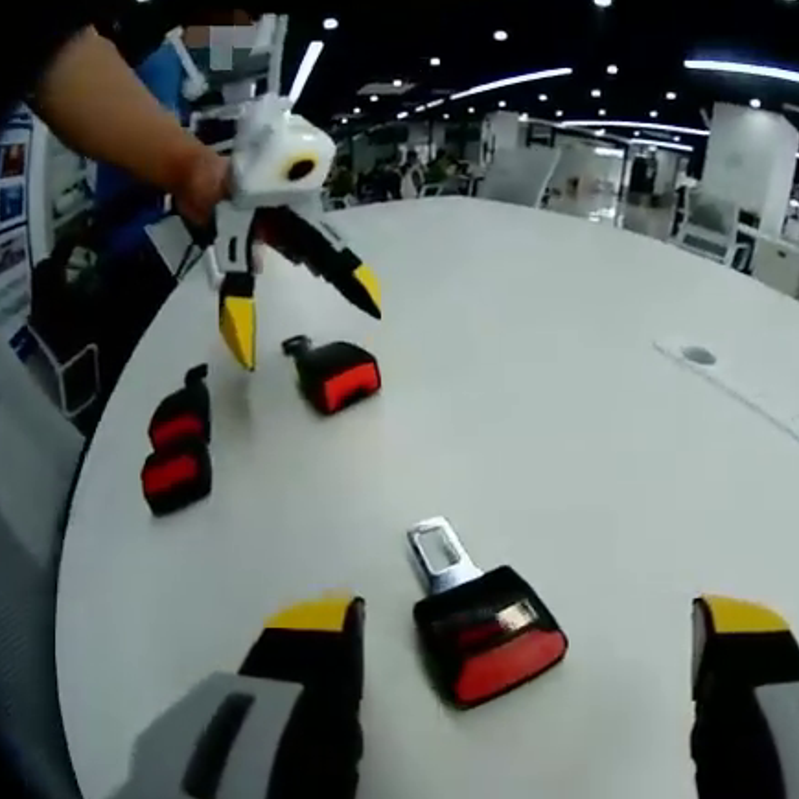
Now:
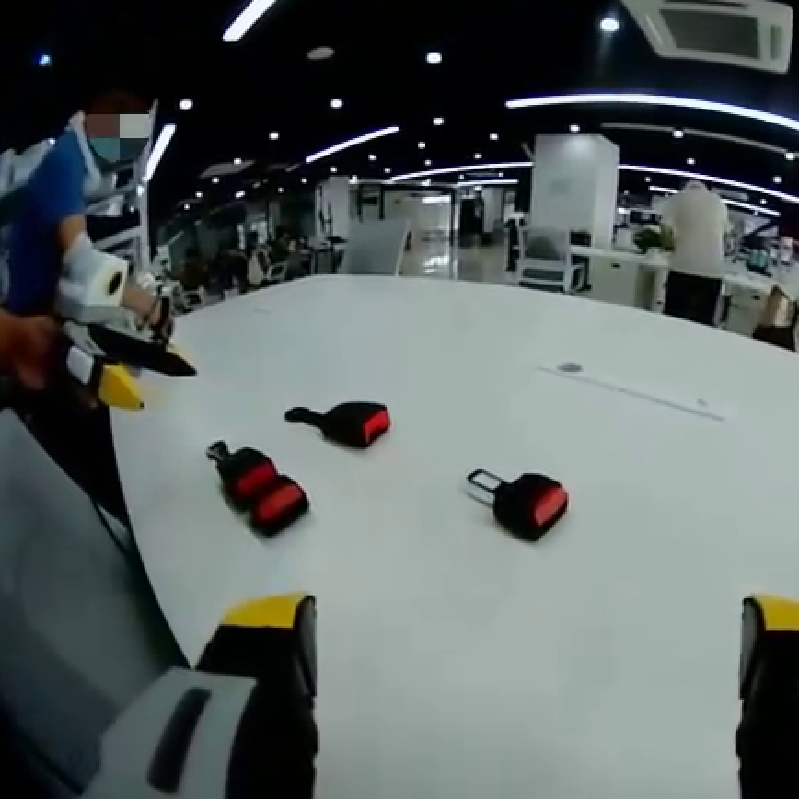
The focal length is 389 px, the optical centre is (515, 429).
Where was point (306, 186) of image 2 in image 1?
[473, 116]
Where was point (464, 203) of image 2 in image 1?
[637, 161]
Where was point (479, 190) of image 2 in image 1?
[653, 151]
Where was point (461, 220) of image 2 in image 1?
[631, 176]
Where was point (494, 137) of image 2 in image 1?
[671, 96]
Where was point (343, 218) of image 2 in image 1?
[509, 152]
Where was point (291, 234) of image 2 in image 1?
[452, 159]
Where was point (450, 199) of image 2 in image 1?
[622, 154]
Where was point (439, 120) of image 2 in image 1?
[613, 69]
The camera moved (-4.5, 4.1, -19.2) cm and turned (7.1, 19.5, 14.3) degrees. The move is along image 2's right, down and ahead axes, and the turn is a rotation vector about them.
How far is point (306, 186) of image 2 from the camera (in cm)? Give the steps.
Same point in image 1: (473, 116)
Lens distortion: too large to triangulate
Estimated depth: about 497.1 cm
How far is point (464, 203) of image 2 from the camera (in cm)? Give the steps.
Same point in image 1: (637, 161)
Lens distortion: too large to triangulate
Estimated depth: about 578.7 cm
